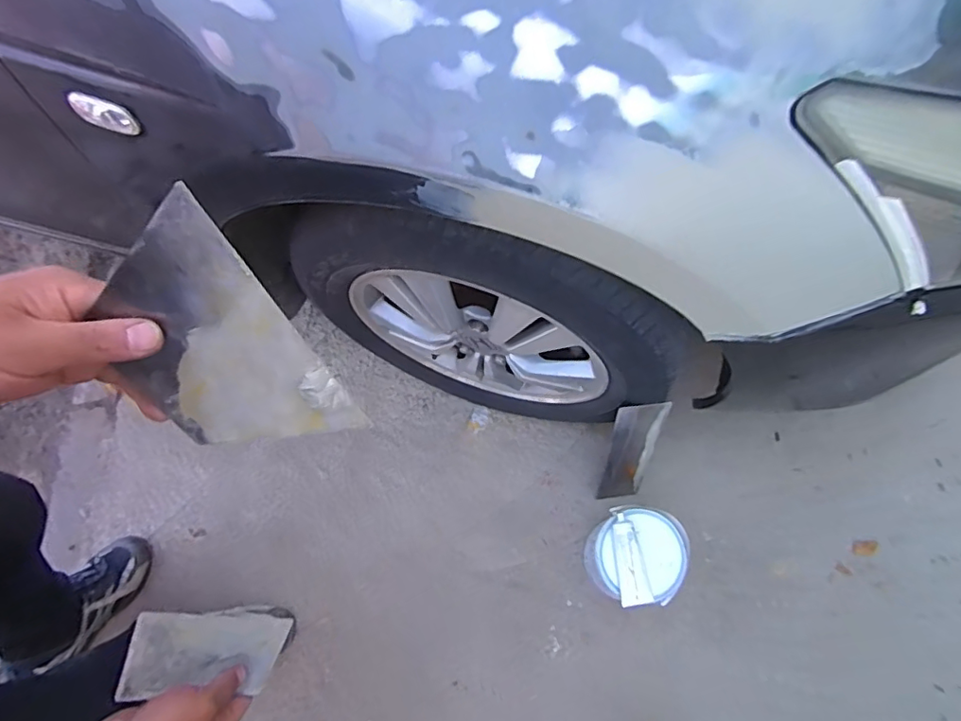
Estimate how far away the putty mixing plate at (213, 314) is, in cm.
33.6
